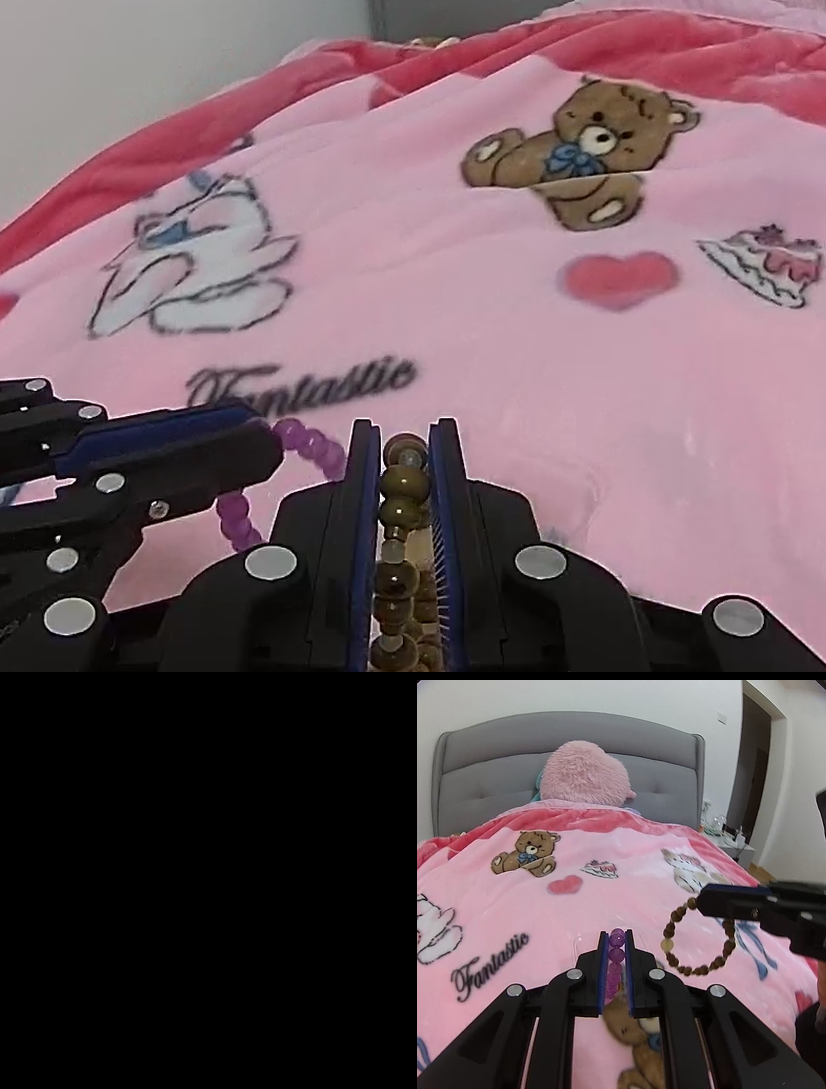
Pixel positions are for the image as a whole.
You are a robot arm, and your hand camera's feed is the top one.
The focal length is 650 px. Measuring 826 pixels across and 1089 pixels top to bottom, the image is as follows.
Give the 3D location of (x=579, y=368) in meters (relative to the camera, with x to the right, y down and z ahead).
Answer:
(0.101, 0.021, 0.383)

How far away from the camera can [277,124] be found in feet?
2.450

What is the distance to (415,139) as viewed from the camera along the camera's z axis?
637 millimetres

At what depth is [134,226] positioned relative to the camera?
62.2 centimetres

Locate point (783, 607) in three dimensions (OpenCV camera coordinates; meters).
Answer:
(0.169, 0.127, 0.243)

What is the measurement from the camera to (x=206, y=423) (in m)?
0.171

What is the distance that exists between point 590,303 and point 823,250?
0.656 ft

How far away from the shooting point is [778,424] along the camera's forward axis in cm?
31.8

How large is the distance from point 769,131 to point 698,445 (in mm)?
337

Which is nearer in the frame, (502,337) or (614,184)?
(502,337)

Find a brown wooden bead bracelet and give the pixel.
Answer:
(401, 513)

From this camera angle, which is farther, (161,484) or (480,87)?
(480,87)

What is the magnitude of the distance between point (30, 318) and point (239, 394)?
0.912 feet

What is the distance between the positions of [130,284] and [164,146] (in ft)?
0.857

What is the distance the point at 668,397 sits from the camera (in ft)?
1.159

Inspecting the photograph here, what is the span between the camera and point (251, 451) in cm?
16.7

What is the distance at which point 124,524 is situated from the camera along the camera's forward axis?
133 mm

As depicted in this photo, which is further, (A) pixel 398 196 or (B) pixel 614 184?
(A) pixel 398 196
